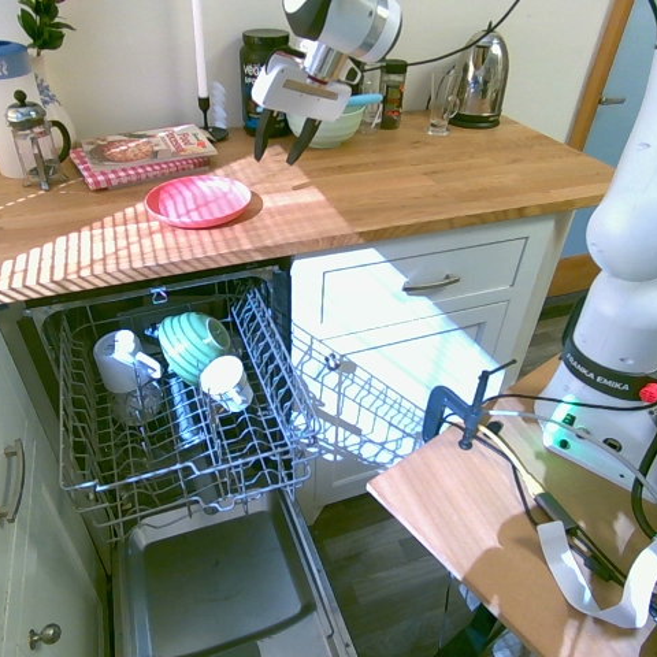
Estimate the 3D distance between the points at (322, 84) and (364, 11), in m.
0.17
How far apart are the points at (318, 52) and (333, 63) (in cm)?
3.1
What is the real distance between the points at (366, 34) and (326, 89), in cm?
18.1
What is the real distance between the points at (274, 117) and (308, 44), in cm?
12.4
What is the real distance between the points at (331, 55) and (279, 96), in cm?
10.3
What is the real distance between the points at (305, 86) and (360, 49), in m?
0.14
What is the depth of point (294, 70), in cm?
87.0
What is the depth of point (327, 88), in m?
0.94
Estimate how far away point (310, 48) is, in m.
0.86
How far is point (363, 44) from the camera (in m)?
0.78
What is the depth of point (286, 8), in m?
0.75
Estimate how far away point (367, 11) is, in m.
0.75
